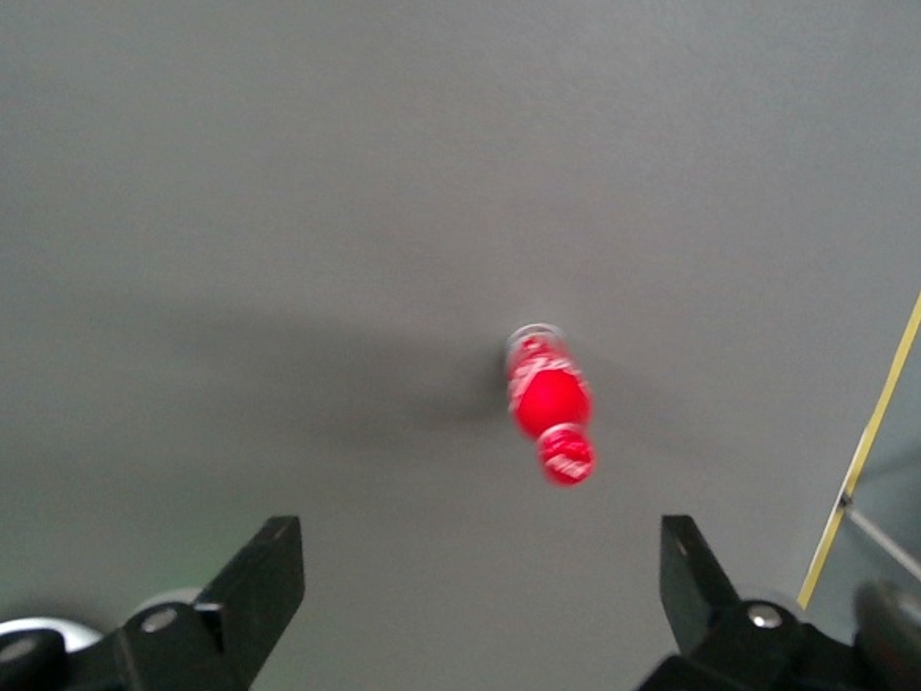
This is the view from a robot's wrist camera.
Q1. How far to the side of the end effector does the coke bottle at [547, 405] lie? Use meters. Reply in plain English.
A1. The left-right offset of the coke bottle at [547, 405] with respect to the end effector is 0.029 metres to the right.

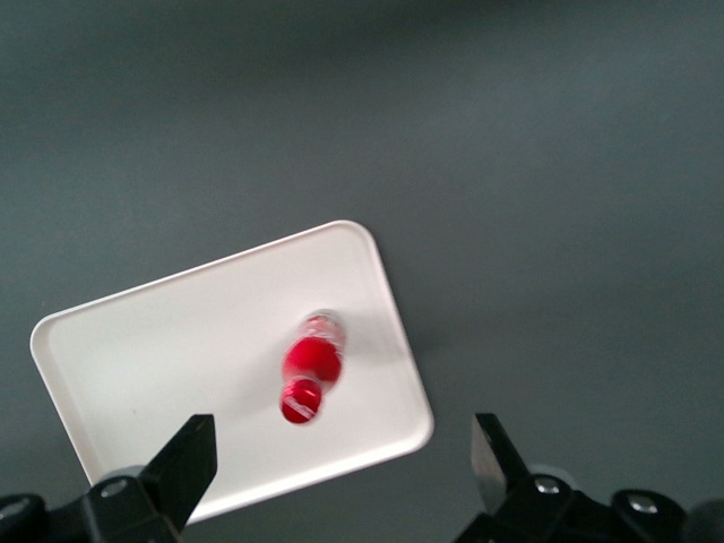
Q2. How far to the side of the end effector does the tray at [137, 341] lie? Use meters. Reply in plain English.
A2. The left-right offset of the tray at [137, 341] with respect to the end effector is 0.241 metres to the left.

